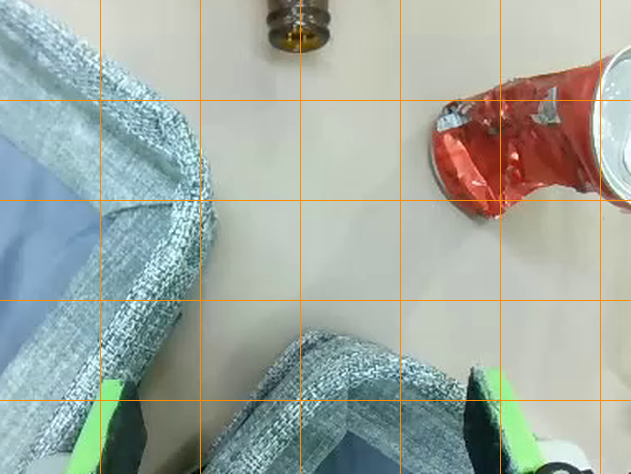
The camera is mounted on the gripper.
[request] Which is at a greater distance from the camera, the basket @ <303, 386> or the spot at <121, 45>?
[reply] Between the spot at <121, 45> and the basket @ <303, 386>, the one that lies farther from the camera is the spot at <121, 45>.
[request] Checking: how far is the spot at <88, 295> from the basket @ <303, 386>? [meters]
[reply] The actual distance between the spot at <88, 295> and the basket @ <303, 386> is close to 0.111 m.
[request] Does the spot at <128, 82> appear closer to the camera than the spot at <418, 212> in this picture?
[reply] yes
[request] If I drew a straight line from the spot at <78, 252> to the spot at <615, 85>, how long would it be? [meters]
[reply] The distance separating the spot at <78, 252> and the spot at <615, 85> is roughly 0.211 m.
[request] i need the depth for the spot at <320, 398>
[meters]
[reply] Seen from the camera, the spot at <320, 398> lies at a depth of 0.164 m.
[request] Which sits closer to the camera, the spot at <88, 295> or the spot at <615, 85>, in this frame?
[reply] Between the spot at <88, 295> and the spot at <615, 85>, the one more in the foreground is the spot at <615, 85>.
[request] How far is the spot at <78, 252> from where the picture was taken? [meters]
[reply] The depth of the spot at <78, 252> is 0.237 m.
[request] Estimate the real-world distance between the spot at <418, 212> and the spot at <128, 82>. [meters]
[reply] The vector from the spot at <418, 212> to the spot at <128, 82> has a length of 0.155 m.
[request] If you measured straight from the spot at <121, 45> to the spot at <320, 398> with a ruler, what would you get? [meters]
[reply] The spot at <121, 45> and the spot at <320, 398> are 0.187 m apart.
